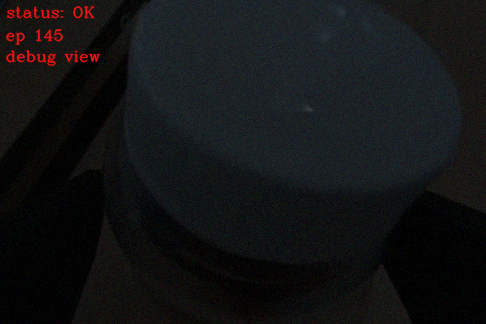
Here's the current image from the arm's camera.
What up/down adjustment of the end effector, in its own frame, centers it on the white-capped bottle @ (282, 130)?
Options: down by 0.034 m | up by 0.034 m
up by 0.034 m
